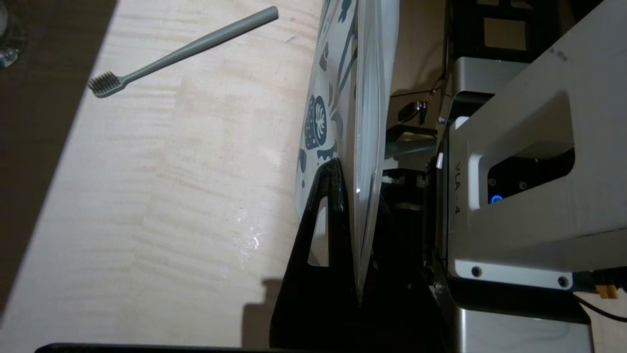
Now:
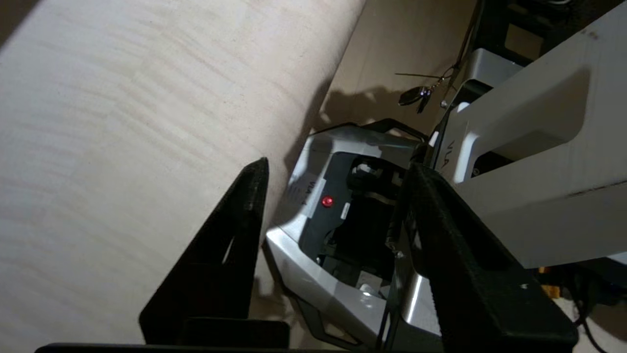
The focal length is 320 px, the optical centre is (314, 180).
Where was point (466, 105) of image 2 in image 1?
[463, 120]
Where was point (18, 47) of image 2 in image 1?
[47, 230]
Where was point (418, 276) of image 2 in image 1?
[461, 309]
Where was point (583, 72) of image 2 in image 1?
[561, 95]
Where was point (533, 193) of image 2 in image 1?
[546, 231]
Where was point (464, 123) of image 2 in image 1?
[465, 143]
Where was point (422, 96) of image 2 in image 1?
[418, 110]
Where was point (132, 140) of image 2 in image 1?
[158, 283]
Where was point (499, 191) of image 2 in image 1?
[514, 224]
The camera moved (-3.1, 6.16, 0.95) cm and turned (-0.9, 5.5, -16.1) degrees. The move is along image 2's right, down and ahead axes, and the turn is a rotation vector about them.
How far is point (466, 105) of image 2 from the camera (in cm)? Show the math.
Match in image 1: (463, 120)
Lens distortion: small
With the camera's turn undone = (463, 120) rotated by (0.9, -5.5, 16.1) degrees = (439, 155)
Parallax in y = 155 - 105 = 50 px
Pixels from centre = 155 - 180 = -25 px
Depth = (focal length * move down - pixels from centre * move ahead) / parallax = (320 * 6.16 - (-25) * 0.95) / 50 = (1971.2 - (-23.75)) / 50 = 1994.95 / 50 = 39.9 cm
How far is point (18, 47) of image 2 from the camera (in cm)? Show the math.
Match in image 1: (47, 230)
Lens distortion: small
With the camera's turn undone = (47, 230) rotated by (0.9, -5.5, 16.1) degrees = (-13, 142)
Parallax in y = 142 - 47 = 95 px
Pixels from centre = 142 - 180 = -38 px
Depth = (focal length * move down - pixels from centre * move ahead) / parallax = (320 * 6.16 - (-38) * 0.95) / 95 = (1971.2 - (-36.1)) / 95 = 2007.3 / 95 = 21.1 cm
